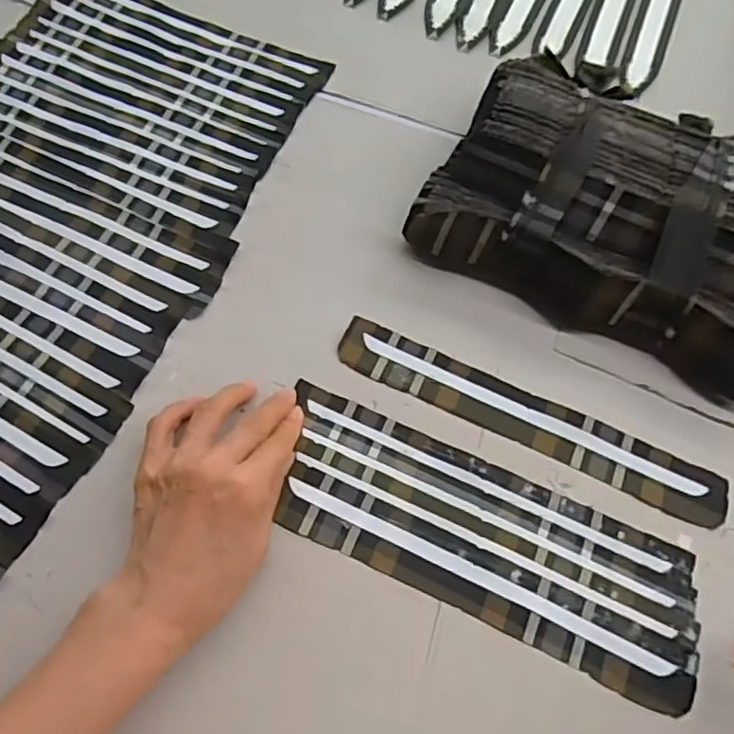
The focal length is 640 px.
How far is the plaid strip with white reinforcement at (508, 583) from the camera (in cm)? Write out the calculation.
Edge pixels: (282, 492), (695, 690)
Actual size ≈ 26.2 cm
Size in the image = √((695 - 282)² + (690 - 492)²) = 458 px
Distance from the camera = focal length · actual size / size in the image = 640 · 26.2 / 458 = 36.6 cm
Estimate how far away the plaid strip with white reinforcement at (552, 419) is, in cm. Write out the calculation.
Edge pixels: (343, 336), (728, 510)
Actual size ≈ 28.0 cm
Size in the image = √((728 - 343)² + (510 - 336)²) = 422 px
Distance from the camera = focal length · actual size / size in the image = 640 · 28.0 / 422 = 42.5 cm
